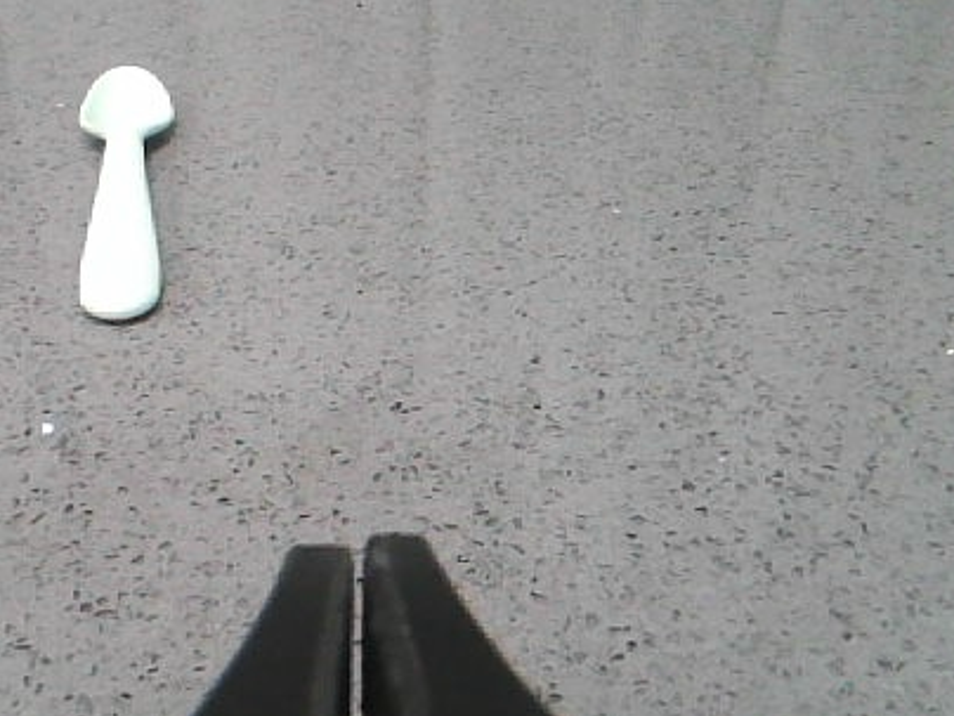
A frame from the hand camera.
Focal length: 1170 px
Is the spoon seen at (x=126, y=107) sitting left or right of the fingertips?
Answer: left
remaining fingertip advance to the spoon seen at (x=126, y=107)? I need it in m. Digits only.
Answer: 0.305
